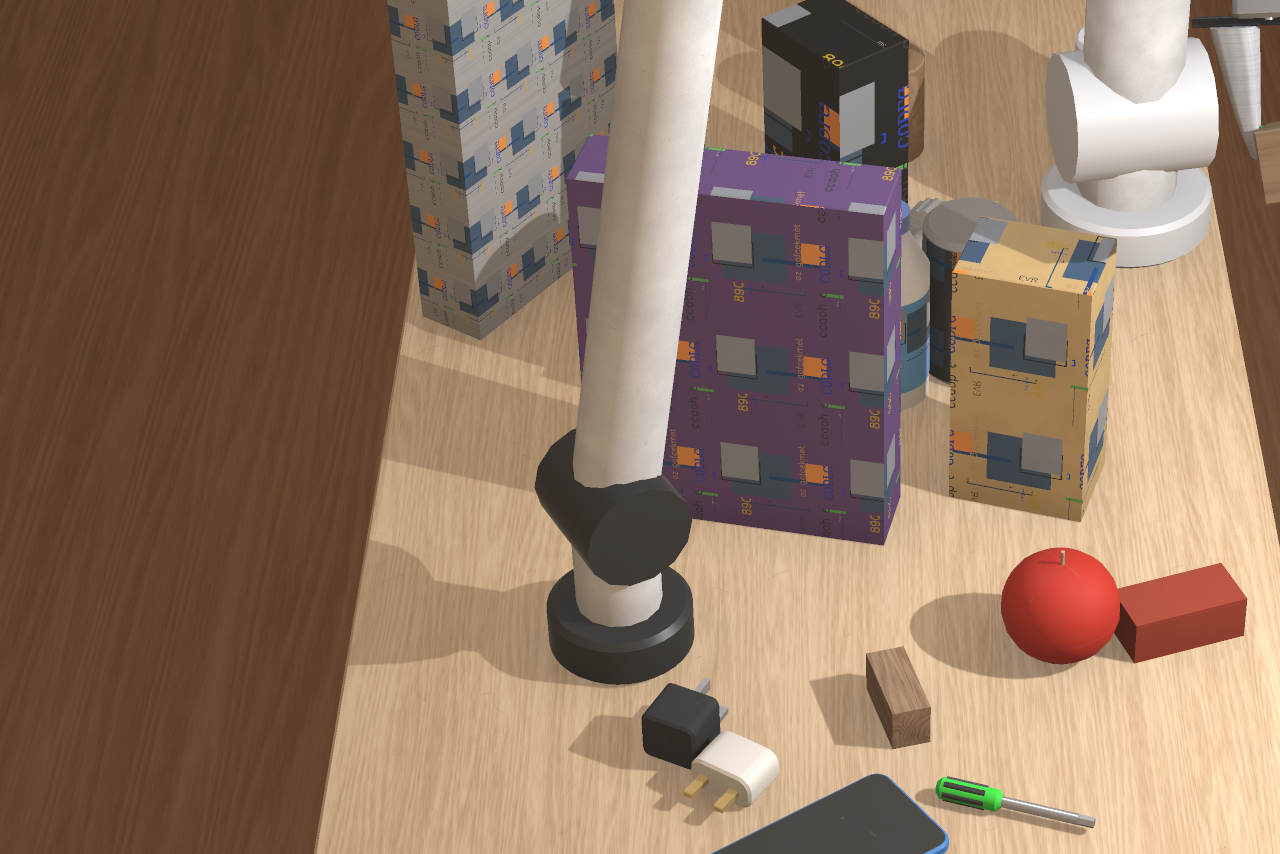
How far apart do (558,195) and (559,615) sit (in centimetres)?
42.7

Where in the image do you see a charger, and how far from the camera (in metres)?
(733, 771), 1.870 metres

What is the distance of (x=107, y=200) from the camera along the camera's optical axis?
151.67 inches

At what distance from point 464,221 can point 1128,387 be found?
1.583ft

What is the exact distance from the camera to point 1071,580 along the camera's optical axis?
1.929m

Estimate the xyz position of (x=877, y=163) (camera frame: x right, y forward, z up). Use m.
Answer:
(0.177, 2.317, 0.196)

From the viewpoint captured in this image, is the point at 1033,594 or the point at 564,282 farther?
the point at 564,282

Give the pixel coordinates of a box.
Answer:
(778,341)

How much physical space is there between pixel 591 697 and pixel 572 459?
15.6cm

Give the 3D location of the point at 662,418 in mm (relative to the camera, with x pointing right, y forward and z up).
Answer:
(14, 1884, 5)

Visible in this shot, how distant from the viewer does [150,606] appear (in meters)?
3.239

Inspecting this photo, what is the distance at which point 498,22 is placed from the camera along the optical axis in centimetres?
215.4

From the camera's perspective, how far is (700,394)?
2030 mm

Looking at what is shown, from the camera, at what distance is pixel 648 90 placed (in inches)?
68.89

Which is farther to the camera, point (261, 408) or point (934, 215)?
point (261, 408)

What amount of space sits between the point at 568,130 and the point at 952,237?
312 mm

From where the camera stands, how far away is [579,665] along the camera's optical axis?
1.967 metres

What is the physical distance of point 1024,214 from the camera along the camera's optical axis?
2.367 m

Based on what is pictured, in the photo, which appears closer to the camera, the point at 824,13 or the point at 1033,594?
the point at 1033,594
